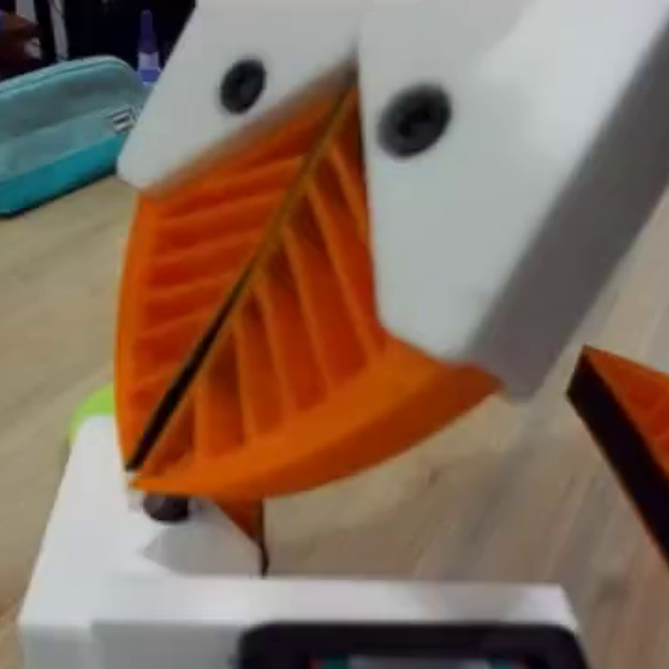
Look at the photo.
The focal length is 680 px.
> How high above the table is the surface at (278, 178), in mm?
243
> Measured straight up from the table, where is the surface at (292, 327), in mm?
229
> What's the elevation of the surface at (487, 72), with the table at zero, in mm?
267
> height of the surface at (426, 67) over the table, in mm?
265
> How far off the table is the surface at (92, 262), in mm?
0
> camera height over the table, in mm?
289
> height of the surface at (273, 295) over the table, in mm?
232
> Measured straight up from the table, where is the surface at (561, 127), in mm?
264
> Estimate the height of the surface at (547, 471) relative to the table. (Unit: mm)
0
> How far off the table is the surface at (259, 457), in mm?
218
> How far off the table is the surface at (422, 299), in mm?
245
